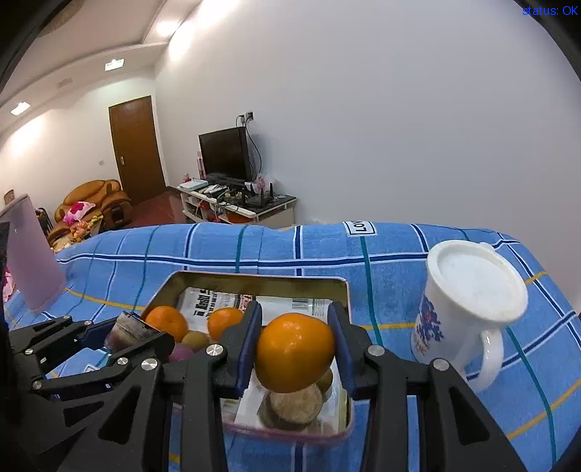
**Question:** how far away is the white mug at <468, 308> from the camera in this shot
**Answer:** Approximately 4.2 inches

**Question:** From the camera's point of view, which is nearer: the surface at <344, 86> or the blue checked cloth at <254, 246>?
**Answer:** The blue checked cloth at <254, 246>

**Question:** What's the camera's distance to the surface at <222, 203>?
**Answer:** Approximately 61.4 inches

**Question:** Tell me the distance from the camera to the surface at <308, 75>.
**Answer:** Approximately 40.7 inches

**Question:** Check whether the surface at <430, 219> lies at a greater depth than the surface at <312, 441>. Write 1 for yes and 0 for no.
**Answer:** 1

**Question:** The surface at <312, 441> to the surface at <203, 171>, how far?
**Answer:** Approximately 101.1 inches

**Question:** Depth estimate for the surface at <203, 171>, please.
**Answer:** Approximately 87.8 inches

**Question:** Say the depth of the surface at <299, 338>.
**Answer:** Approximately 3.5 inches

